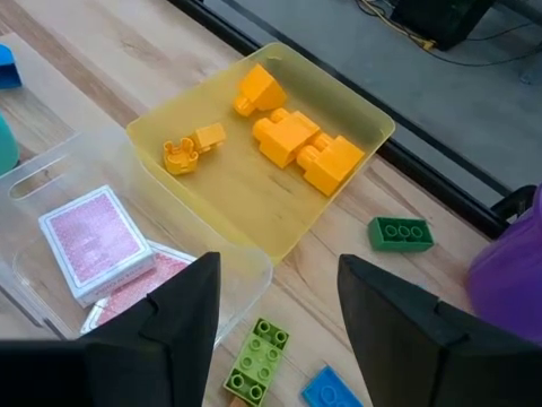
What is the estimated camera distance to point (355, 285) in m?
0.093

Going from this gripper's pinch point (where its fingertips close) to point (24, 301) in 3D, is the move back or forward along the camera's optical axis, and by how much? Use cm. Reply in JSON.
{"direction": "forward", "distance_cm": 11.8}

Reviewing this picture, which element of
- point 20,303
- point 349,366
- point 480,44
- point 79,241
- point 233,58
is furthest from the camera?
point 480,44

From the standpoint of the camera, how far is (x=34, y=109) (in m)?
0.389

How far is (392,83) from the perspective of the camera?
222.5cm

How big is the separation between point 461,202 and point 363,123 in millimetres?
160

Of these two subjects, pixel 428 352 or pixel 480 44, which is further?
pixel 480 44

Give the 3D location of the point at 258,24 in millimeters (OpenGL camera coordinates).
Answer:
(-81, 1070, -2194)

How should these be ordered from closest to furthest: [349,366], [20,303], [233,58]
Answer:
[20,303] < [349,366] < [233,58]

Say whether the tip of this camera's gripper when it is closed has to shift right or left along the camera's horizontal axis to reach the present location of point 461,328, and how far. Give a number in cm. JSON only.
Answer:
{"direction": "right", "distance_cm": 3.0}

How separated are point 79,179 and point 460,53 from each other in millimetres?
2919

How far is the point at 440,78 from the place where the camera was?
239.9cm

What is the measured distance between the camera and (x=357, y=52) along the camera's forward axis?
7.576 ft

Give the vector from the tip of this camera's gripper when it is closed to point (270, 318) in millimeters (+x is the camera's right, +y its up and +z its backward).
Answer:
(-4, -86, -228)

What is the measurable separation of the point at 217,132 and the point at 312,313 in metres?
0.211

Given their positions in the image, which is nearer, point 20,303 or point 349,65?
point 20,303

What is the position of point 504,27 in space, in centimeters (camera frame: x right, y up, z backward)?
(182.5, 137.9, -299.6)

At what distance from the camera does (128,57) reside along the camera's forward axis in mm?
476

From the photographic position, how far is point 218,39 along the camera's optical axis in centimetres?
55.0

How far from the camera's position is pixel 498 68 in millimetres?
2675

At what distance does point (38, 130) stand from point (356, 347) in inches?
16.03

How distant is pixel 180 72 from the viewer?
486 mm

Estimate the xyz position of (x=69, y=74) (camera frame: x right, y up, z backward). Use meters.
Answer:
(-0.246, 0.158, -0.431)

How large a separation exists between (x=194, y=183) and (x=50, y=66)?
240 millimetres

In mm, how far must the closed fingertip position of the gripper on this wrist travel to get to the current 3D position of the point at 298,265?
272

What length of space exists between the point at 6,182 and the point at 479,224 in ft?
1.663

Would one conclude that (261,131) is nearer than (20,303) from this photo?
No
